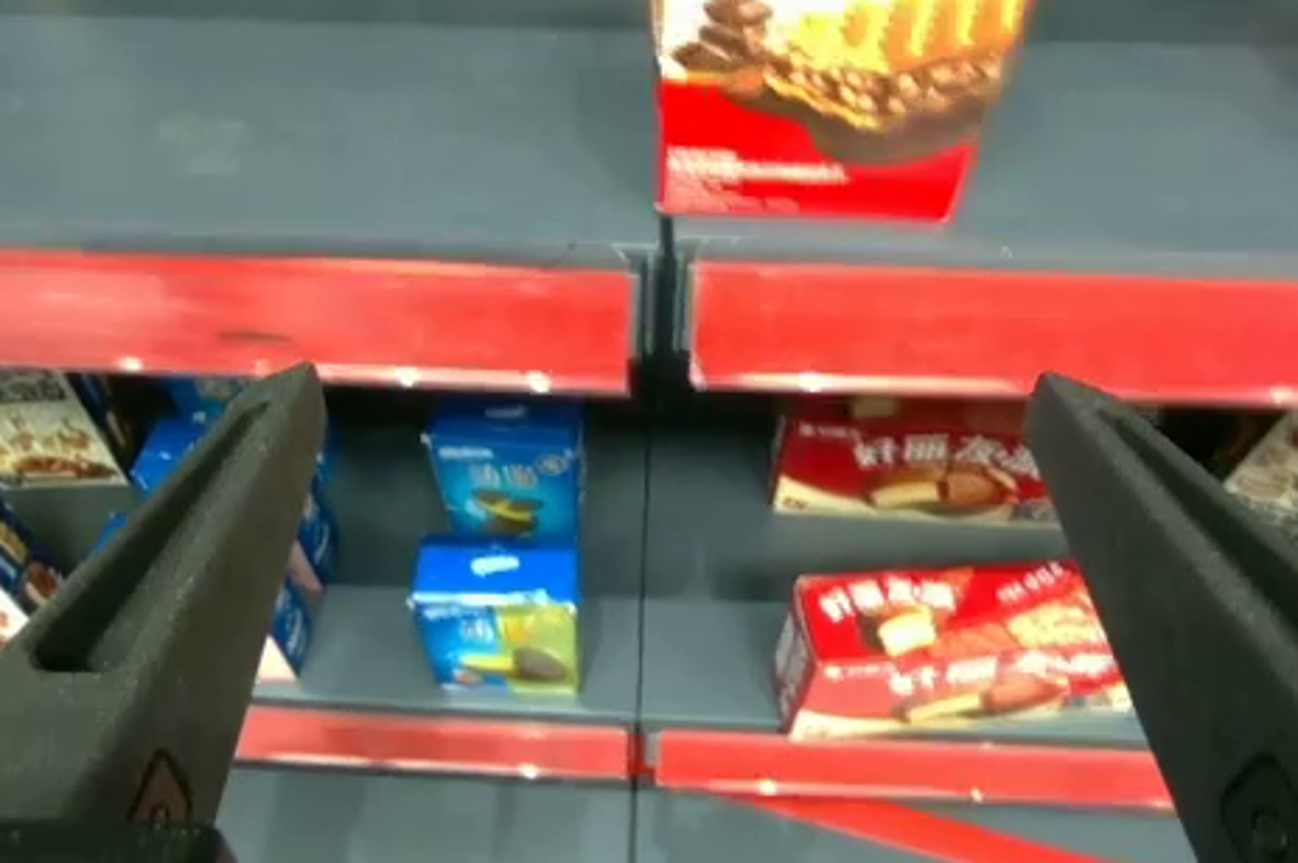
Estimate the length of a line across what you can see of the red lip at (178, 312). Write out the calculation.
Physical size ≈ 4.1 cm
Edges: (177, 373), (180, 255)
Size in the image = sqrt((180 - 177)^2 + (373 - 255)^2) = 118 px
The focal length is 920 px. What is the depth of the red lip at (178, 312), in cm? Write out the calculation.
Depth = focal length * physical size / size in the image = 920 * 4.1 / 118 = 32.0 cm
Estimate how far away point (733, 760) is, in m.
0.595
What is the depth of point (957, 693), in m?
0.545
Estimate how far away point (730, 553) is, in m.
0.667
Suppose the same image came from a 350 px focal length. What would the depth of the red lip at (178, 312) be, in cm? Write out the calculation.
Depth = focal length * physical size / size in the image = 350 * 4.1 / 118 = 12.2 cm
